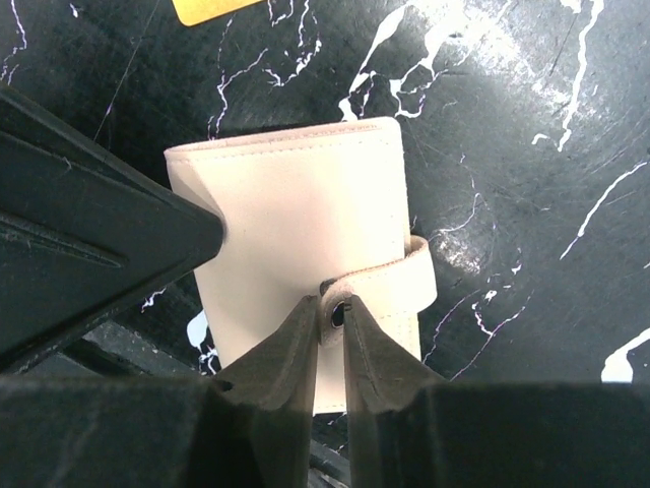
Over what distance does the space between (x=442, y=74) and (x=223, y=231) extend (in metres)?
0.087

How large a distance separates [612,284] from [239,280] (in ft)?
0.443

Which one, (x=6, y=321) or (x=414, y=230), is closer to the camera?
(x=6, y=321)

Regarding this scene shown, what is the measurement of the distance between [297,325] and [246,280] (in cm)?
4.9

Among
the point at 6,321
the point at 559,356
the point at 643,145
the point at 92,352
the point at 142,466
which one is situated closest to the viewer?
the point at 142,466

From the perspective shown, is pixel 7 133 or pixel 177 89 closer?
pixel 7 133

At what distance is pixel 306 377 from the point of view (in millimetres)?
100

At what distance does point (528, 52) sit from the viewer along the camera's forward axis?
13.2 centimetres

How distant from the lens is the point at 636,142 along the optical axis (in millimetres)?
138

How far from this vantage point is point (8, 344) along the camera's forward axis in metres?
0.096

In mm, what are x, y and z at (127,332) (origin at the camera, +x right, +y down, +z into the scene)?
(-87, 39, 195)

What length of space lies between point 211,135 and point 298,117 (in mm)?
31

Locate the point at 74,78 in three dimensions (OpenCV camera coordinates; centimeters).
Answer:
(-8.5, -5.6, 15.0)

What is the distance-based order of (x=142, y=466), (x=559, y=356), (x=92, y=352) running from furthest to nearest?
1. (x=92, y=352)
2. (x=559, y=356)
3. (x=142, y=466)

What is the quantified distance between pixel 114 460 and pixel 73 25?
0.516 feet

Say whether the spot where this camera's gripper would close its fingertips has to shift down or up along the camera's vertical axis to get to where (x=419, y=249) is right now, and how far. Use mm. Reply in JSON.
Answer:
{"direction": "up", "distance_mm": 19}

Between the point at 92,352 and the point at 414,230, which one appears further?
the point at 92,352

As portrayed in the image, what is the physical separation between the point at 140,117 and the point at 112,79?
0.015 metres

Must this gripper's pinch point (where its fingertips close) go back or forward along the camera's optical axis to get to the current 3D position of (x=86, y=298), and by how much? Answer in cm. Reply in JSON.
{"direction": "back", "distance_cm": 3.9}

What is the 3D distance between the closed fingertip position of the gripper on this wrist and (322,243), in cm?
2.1

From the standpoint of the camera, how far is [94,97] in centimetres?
15.2

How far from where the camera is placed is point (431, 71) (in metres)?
0.137

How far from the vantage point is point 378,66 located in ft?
0.453

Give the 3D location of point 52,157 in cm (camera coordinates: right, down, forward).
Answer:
(-6.4, -2.0, 10.4)

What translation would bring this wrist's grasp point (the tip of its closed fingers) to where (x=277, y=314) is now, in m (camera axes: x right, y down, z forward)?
(-0.019, 0.005, 0.012)

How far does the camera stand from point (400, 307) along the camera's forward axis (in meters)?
0.154

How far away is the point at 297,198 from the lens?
0.145 metres
